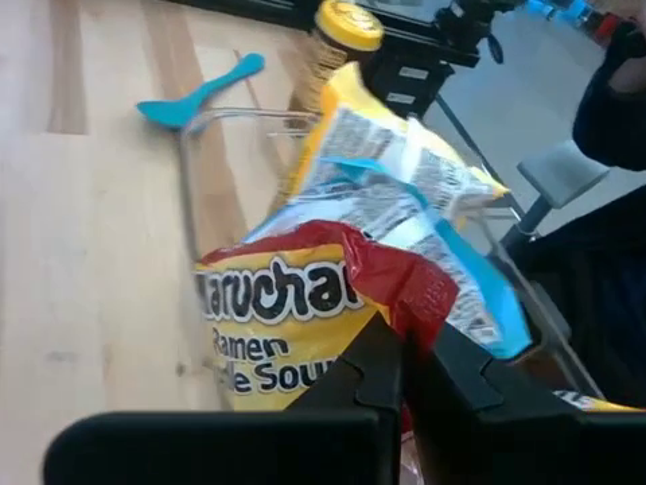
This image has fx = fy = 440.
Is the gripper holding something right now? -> Yes, a packet.
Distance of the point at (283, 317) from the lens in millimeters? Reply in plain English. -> Roughly 112 millimetres.
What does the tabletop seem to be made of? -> It seems to be made of light-coloured wood.
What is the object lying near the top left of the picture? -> It is a teal spoon.
